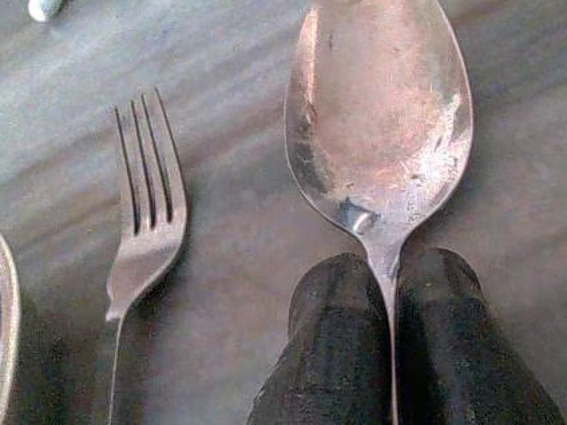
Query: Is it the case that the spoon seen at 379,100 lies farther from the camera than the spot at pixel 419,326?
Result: yes
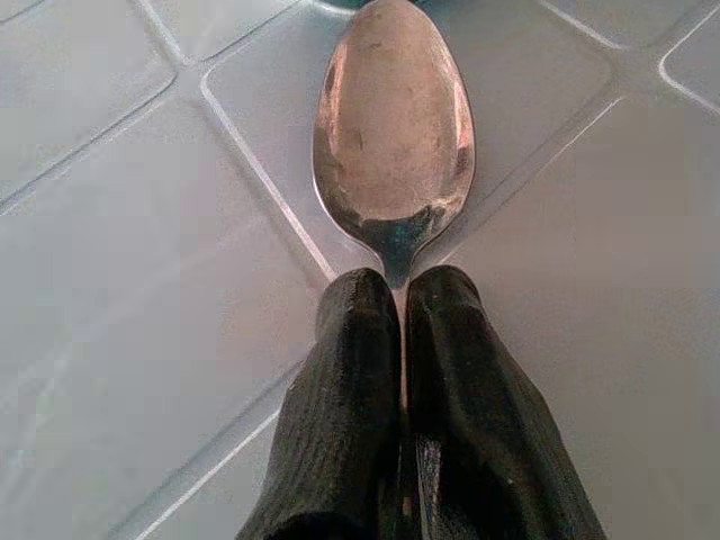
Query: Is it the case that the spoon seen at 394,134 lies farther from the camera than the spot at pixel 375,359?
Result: yes
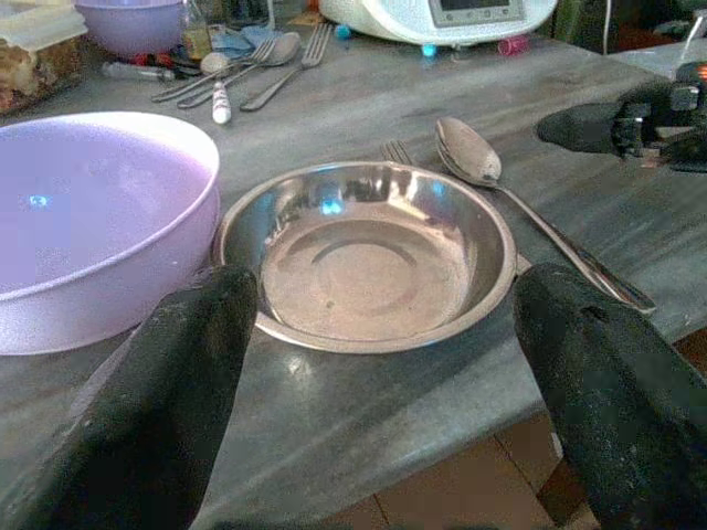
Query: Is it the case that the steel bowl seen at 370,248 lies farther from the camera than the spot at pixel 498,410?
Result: yes
